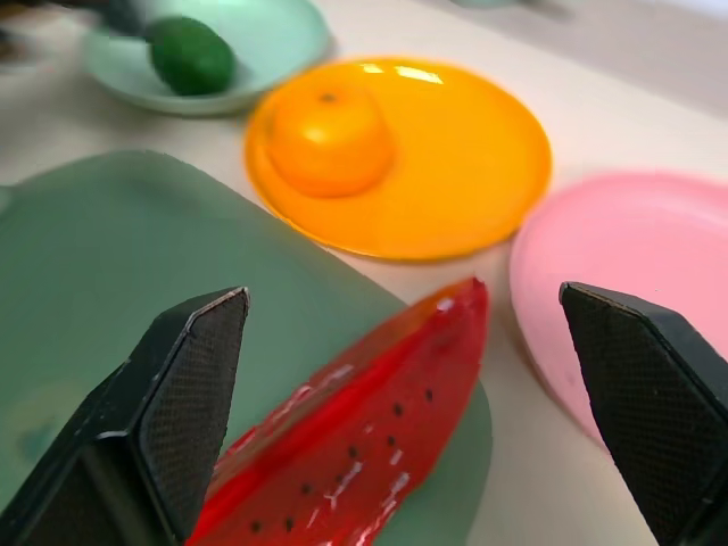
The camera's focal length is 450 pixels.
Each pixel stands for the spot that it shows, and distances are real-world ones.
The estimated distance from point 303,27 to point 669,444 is forty-three centimetres.
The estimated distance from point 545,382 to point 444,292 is nine centimetres.
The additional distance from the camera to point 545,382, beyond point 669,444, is fifteen centimetres.
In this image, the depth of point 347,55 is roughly forty centimetres.
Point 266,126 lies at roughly thirty-one centimetres from the camera.
